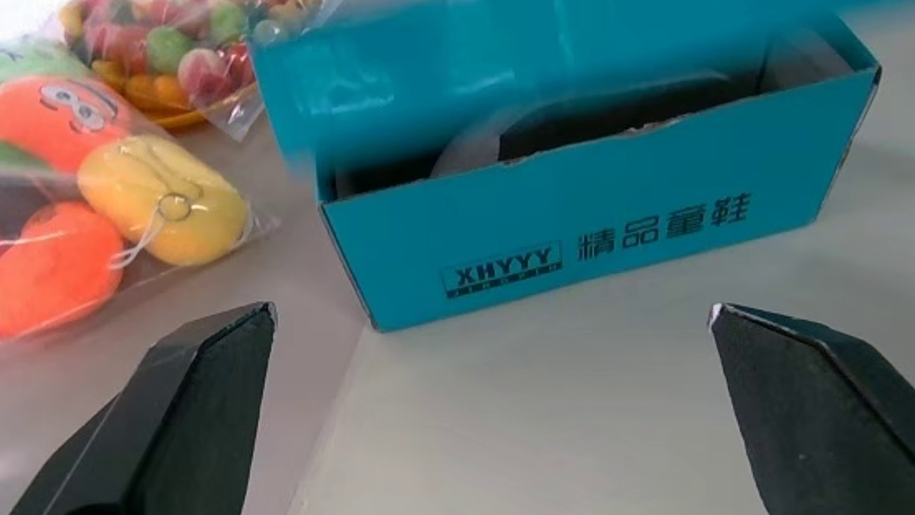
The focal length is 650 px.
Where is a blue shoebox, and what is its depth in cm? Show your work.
Position in the image: (627, 169)
Endpoints: (318, 186), (865, 47)
Span in pixels = sqrt((865 - 318)^2 + (186 - 47)^2) = 564 px
Real span: about 20.5 cm
Depth = focal length * real span / span in pixels = 650 * 20.5 / 564 = 23.6 cm
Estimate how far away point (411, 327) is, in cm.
29.8
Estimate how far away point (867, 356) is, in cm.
7.5
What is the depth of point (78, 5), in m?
0.482
